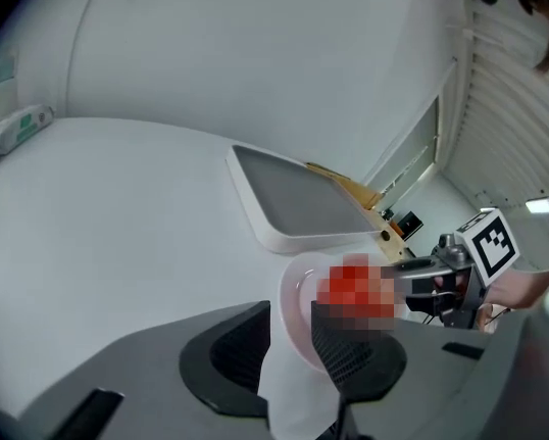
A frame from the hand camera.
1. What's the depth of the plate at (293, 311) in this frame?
14.4 cm.
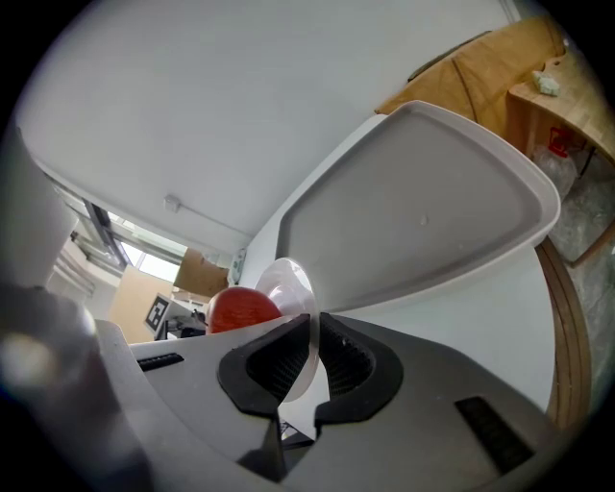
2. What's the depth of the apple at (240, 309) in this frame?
12.7 cm.
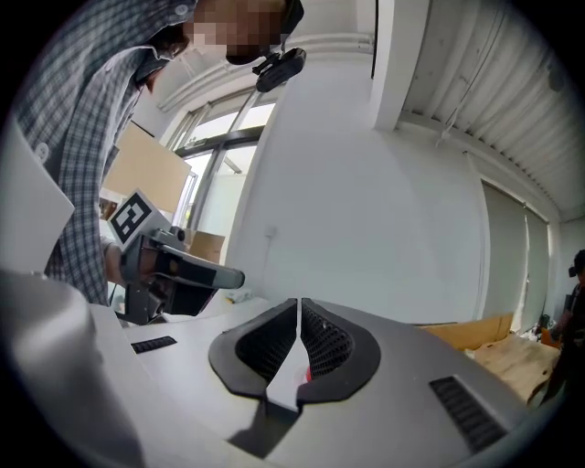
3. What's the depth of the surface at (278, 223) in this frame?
109.6 cm.
